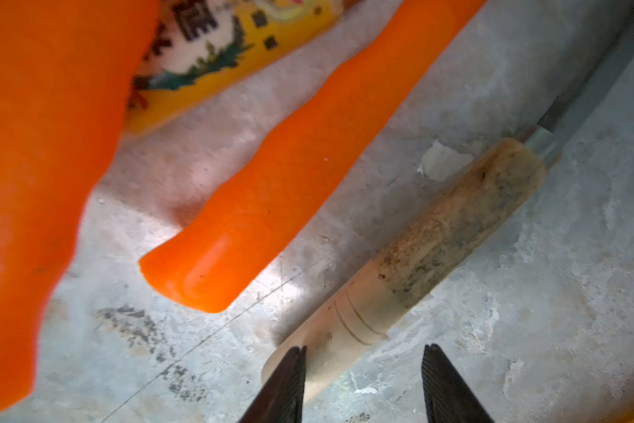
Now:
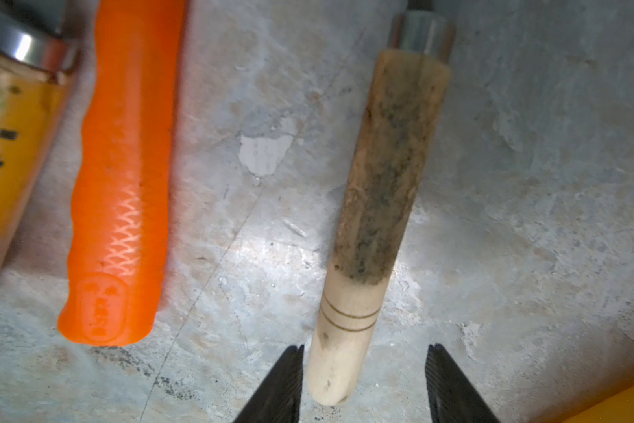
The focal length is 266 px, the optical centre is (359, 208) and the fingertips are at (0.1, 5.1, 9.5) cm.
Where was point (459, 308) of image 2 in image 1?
[517, 344]
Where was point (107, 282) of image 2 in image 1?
[253, 233]
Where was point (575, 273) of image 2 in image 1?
[601, 332]
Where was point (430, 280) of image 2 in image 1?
[509, 313]
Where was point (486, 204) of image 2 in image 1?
[574, 262]
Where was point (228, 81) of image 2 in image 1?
[452, 92]
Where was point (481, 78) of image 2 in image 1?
[612, 170]
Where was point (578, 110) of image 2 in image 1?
out of view
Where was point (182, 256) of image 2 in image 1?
[307, 229]
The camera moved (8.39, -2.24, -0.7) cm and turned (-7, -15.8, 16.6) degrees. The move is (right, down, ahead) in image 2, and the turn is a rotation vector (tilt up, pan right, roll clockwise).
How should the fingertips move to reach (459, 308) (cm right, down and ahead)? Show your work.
In image 1: (517, 344)
Lens distortion: small
Without the rotation = (517, 344) rotated by (7, 15.8, -16.6) degrees = (665, 263)
Shift in x = 665 - 459 = 206 px
Pixels from centre = 665 - 359 = 306 px
Depth = (focal length · move right - pixels from centre · move ahead) / shift = (266 · 8.39 - 306 · (-0.7)) / 206 = (2231.74 - (-214.2)) / 206 = 2445.94 / 206 = 11.9 cm
Right of the camera ≈ 4.4 cm
Down from the camera ≈ 4.1 cm
From the fingertips = (right, down, depth) - fingertips = (4.4, 4.1, 11.9) - (0.1, 5.1, 9.5) = (4.3, -1.0, 2.4) cm
Between the fingers? no
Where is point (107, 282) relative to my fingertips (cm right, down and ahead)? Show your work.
In image 1: (253, 233)
Lens distortion: small
Without the rotation = (253, 233) rotated by (7, 15.8, -16.6) degrees = (337, 217)
Shift in x = 337 - 107 = 230 px
Pixels from centre = 337 - 359 = -22 px
Depth = (focal length · move right - pixels from centre · move ahead) / shift = (266 · 8.39 - (-22) · (-0.7)) / 230 = (2231.74 - 15.4) / 230 = 2216.34 / 230 = 9.6 cm
Right of the camera ≈ -9.2 cm
Down from the camera ≈ 2.5 cm
From the fingertips = (right, down, depth) - fingertips = (-9.2, 2.5, 9.6) - (0.1, 5.1, 9.5) = (-9.3, -2.6, 0.1) cm
Between the fingers? no
